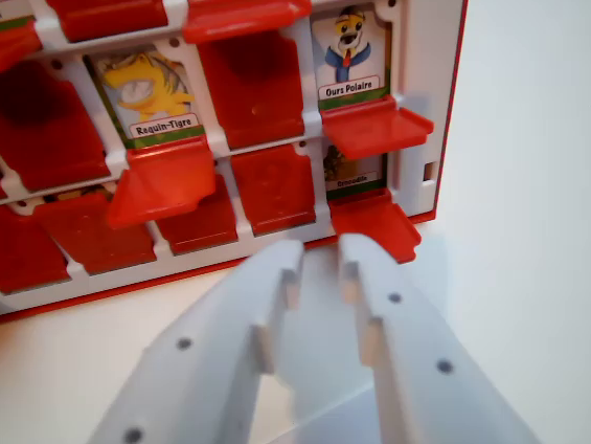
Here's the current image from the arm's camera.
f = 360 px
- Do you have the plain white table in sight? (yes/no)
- Yes.
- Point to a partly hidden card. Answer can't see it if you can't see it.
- (x=349, y=170)
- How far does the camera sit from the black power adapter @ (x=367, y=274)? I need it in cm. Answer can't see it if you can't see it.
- can't see it
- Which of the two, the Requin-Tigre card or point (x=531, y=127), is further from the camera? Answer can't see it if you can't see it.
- Point (x=531, y=127) is farther.
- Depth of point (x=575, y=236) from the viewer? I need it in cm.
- The camera is 16.5 centimetres from point (x=575, y=236).
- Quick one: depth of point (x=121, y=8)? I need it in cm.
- Estimated at 8.7 centimetres.
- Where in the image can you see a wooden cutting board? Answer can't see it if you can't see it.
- can't see it
